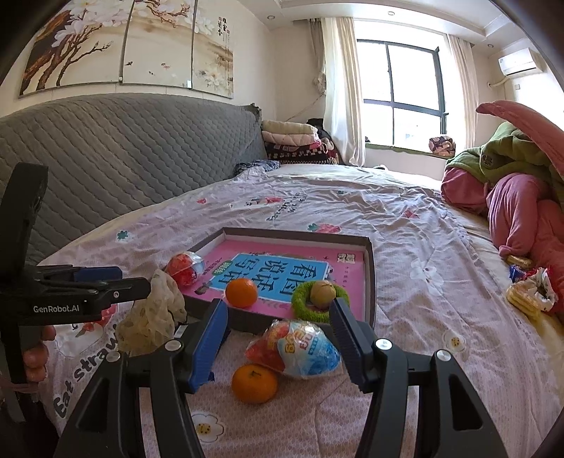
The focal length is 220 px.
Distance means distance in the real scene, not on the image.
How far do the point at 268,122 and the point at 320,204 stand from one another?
62.12 inches

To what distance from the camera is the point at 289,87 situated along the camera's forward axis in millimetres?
2347

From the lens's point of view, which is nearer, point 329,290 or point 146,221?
point 329,290

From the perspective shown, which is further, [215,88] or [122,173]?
[215,88]

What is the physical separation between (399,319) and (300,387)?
0.480 feet

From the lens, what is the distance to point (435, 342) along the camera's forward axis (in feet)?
0.599

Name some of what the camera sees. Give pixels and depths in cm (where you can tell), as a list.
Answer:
- brown ball (322, 292): 24.1 cm
- shallow brown box (371, 267)
- grey quilted headboard (123, 151): 65.5 cm
- plastic-wrapped packet (295, 346): 15.3 cm
- green ring (303, 299)

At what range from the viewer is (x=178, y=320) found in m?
0.207

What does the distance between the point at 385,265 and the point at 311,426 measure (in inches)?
11.32

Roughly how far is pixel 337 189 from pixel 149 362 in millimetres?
830

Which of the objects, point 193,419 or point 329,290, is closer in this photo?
point 193,419

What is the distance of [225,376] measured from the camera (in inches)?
6.83

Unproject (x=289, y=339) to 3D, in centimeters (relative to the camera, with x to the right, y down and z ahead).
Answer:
(0.7, 7.3, 15.9)

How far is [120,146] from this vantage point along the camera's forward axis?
0.638 meters

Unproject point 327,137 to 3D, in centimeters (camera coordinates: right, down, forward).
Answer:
(52.5, -121.3, 215.2)

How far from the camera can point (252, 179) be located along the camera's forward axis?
3.451 ft

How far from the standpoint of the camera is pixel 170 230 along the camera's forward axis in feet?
1.608

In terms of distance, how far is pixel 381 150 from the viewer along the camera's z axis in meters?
2.426
